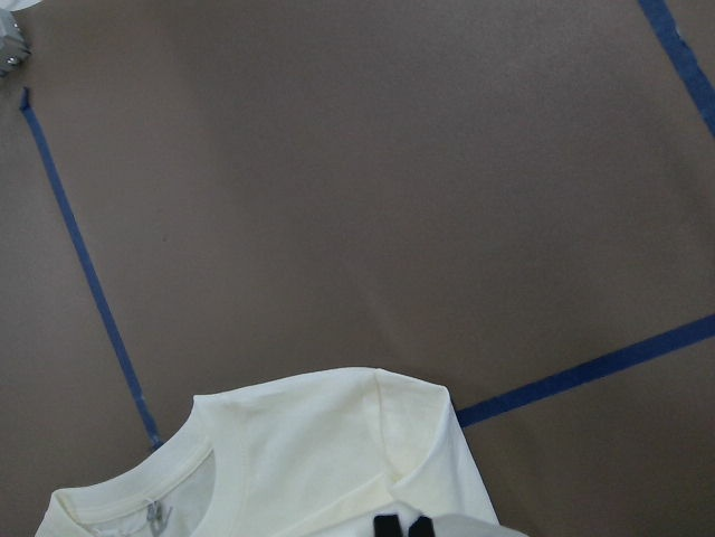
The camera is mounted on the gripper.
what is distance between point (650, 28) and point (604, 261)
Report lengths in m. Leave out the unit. 0.119
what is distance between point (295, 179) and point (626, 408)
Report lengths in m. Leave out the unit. 0.230
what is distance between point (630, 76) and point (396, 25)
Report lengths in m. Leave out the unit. 0.133
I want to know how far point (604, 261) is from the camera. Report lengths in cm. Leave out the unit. 26.9
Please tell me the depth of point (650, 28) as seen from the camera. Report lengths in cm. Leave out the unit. 25.9
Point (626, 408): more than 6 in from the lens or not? yes
